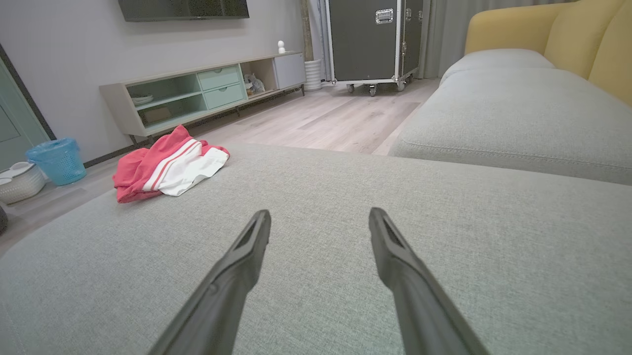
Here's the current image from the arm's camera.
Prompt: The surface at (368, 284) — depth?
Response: 0.193 metres

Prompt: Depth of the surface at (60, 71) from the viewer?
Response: 1.466 metres

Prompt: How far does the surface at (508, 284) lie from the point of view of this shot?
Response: 0.176 metres

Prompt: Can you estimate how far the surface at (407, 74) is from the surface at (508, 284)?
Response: 2.870 metres

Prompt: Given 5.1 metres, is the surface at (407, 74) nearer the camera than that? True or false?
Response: True

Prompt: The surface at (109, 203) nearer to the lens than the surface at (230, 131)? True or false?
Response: True

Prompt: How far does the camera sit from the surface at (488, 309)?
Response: 0.163 metres

